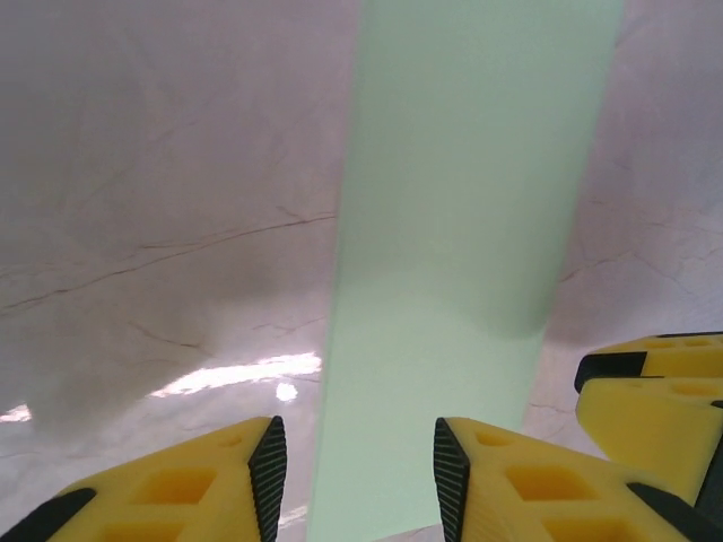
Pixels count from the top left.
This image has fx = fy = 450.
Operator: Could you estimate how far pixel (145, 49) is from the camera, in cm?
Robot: About 8.4 cm
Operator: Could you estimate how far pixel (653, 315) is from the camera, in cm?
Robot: About 23.8 cm
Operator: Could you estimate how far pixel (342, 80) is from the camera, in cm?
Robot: About 10.7 cm
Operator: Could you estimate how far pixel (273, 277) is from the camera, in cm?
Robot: About 11.2 cm
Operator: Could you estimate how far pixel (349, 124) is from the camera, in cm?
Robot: About 11.1 cm
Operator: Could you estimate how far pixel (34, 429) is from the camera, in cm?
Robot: About 9.2 cm
